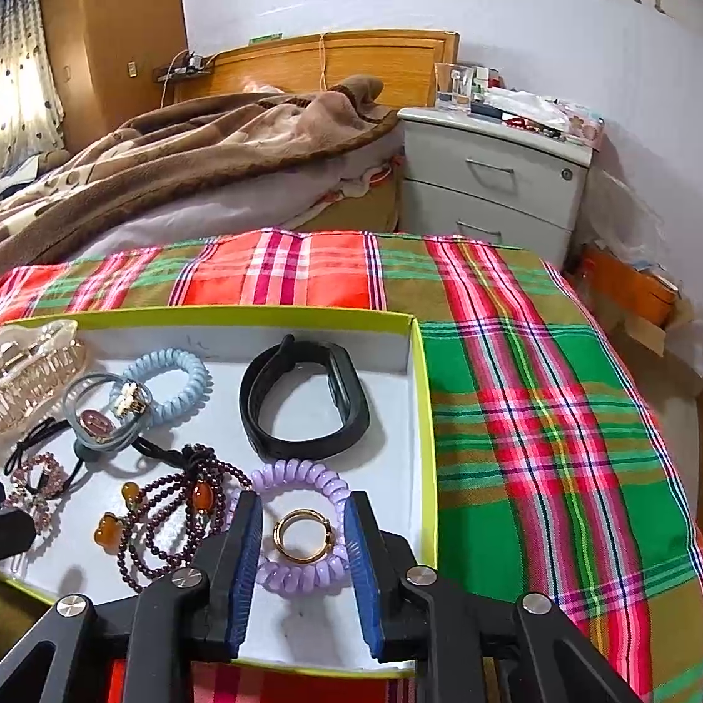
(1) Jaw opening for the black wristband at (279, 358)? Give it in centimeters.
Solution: roughly 5.3 centimeters
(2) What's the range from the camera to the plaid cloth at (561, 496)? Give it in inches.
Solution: roughly 5.4 inches
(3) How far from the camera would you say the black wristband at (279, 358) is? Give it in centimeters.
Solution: roughly 18.2 centimeters
